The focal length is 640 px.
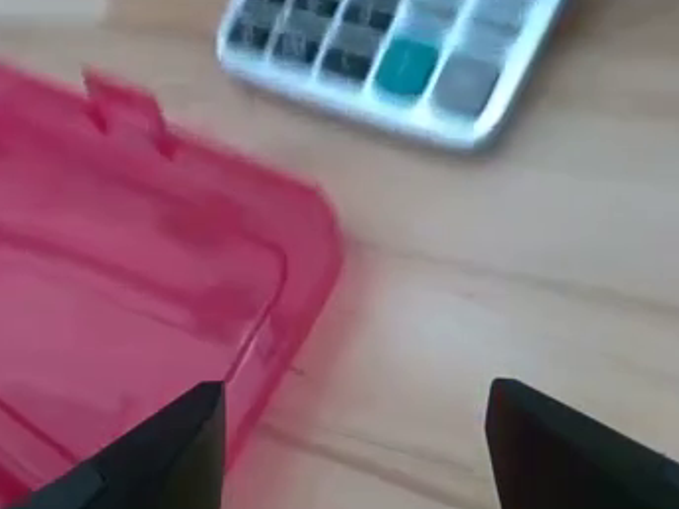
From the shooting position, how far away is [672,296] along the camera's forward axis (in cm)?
21.6

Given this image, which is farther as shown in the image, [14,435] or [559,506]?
[14,435]

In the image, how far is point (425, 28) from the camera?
0.243 metres

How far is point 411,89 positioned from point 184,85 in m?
0.116

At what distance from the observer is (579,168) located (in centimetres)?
23.6

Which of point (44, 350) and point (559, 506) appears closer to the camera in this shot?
point (559, 506)

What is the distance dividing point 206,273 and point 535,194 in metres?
0.130

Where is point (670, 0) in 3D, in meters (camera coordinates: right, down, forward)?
(0.119, -0.091, 0.247)

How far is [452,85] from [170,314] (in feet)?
0.460

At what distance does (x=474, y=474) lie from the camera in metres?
0.211

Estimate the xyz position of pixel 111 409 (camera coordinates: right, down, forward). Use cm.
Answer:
(-9.3, 6.3, 25.0)

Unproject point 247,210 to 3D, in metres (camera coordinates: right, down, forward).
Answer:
(-0.036, -0.017, 0.249)

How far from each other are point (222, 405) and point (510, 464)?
43 mm

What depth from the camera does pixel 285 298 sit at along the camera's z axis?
0.240m

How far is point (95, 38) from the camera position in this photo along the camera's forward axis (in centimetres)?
32.5

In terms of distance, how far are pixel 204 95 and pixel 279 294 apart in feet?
0.353

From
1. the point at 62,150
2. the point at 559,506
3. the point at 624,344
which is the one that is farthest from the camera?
the point at 62,150

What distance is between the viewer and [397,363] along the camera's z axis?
229mm

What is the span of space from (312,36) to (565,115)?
0.326ft

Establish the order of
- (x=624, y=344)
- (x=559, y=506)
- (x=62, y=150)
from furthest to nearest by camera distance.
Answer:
(x=62, y=150), (x=624, y=344), (x=559, y=506)

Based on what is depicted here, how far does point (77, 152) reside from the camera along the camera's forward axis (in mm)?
292

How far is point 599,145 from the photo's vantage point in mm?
236
